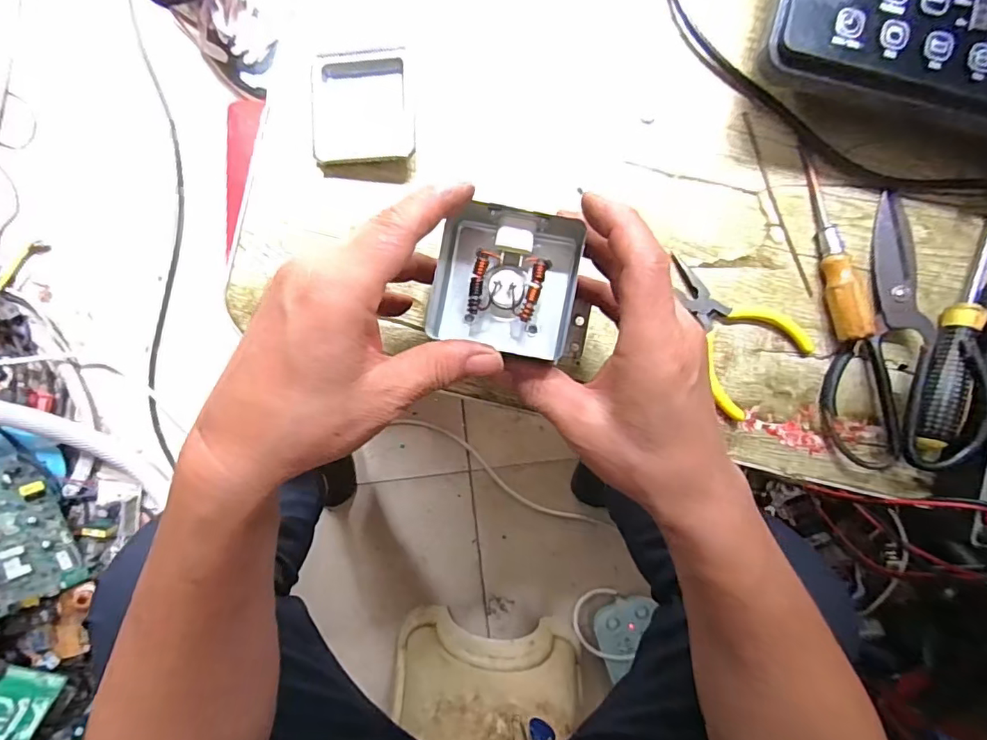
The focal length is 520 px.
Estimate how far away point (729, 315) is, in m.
0.366
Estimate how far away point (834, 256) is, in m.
0.362
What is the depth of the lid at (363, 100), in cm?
35.1
